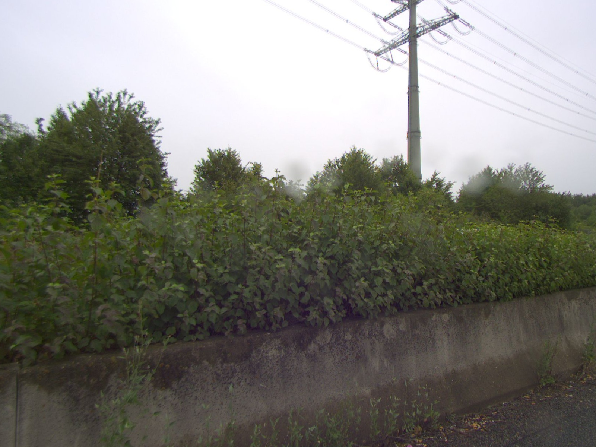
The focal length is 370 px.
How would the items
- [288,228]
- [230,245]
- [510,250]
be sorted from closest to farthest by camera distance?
[230,245] < [288,228] < [510,250]

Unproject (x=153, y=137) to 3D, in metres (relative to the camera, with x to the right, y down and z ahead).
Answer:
(-10.50, -6.01, 27.12)

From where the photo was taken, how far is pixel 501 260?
3630 millimetres

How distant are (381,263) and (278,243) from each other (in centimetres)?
99

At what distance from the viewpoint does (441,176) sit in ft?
146

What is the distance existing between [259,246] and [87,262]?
3.66ft

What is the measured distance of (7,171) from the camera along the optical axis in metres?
23.1

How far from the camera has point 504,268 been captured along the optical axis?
146 inches

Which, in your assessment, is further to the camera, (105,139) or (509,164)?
(509,164)

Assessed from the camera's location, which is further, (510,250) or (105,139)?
(105,139)

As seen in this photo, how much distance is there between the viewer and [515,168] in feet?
135

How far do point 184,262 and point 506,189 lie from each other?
44177mm

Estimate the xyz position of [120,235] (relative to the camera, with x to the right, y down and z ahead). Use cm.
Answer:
(-106, 7, 224)

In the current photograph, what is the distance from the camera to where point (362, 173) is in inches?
1165

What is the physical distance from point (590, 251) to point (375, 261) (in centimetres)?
373

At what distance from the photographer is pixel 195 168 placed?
111ft

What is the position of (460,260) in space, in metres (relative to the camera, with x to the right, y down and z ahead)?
(1.36, 0.30, 3.01)

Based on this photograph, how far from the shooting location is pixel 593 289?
4.47 metres

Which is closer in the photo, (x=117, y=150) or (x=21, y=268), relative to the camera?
(x=21, y=268)

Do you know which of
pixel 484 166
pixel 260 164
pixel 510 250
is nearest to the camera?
pixel 510 250

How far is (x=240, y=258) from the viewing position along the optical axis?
2289mm

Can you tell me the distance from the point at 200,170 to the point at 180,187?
145 inches

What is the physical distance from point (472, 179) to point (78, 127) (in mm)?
47799
